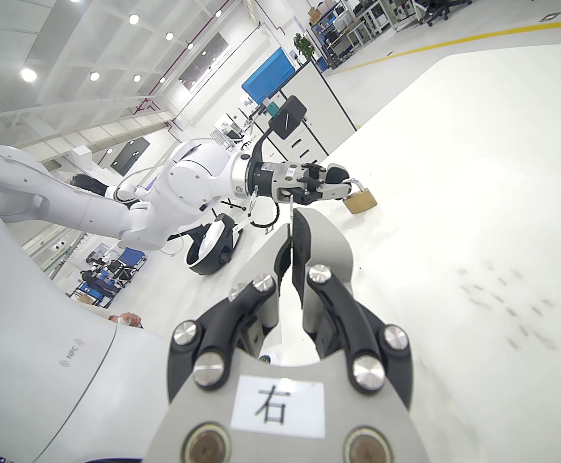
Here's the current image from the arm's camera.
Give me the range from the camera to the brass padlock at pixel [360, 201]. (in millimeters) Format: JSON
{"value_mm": 334}
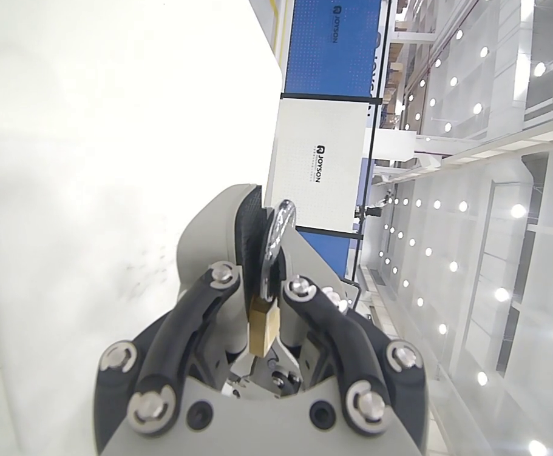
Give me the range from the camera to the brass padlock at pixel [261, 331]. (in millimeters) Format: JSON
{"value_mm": 113}
